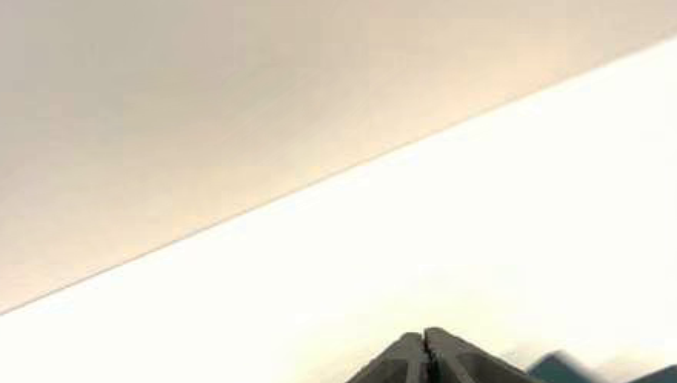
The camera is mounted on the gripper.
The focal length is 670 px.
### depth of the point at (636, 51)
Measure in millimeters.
Somewhere near 420 mm.

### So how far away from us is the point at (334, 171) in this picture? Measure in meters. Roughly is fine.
The camera is 0.39 m from the point at (334, 171).

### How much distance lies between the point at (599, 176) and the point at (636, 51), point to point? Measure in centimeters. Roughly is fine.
Around 9 cm.

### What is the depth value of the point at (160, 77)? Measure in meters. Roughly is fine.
The depth is 0.42 m.

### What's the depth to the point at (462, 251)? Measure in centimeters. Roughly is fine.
The point at (462, 251) sits about 37 cm away.

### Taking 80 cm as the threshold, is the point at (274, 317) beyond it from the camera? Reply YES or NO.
NO

